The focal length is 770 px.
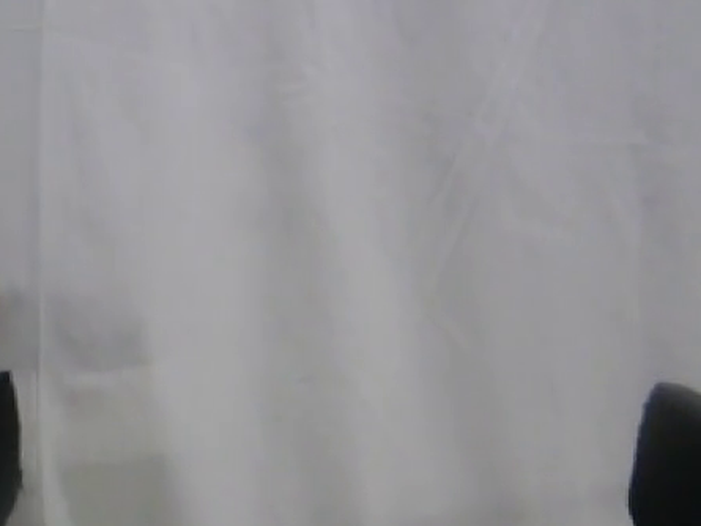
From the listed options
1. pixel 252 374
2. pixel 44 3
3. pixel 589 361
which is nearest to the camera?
pixel 44 3

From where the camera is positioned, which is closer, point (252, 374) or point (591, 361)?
point (252, 374)

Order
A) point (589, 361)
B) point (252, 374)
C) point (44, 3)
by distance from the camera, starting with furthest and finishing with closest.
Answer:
point (589, 361) → point (252, 374) → point (44, 3)

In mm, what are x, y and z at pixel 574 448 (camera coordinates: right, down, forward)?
(206, 171, 725)

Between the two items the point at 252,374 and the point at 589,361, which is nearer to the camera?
the point at 252,374

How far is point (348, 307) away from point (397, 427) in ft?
0.383

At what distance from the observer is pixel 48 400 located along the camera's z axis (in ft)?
1.877

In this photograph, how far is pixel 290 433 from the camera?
2.124 ft

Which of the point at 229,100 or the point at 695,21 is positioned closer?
the point at 229,100

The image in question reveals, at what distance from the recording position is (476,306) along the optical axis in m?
0.687

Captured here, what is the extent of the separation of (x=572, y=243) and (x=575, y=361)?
0.109m

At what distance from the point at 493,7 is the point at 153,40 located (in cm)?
28.1

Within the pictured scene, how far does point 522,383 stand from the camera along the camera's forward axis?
27.79 inches

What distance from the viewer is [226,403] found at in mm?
623

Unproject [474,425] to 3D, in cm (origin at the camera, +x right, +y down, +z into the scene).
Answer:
(11.1, 14.6, 69.6)

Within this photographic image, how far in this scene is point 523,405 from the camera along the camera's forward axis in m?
0.708

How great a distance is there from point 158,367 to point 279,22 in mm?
282

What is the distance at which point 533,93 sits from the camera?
0.670 metres

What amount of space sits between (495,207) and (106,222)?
0.325 m

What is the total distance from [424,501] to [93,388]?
0.996ft

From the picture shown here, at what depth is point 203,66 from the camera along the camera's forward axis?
0.584 m

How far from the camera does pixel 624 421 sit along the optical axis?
0.738 metres

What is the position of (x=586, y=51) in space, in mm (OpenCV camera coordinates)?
(205, -184, 681)
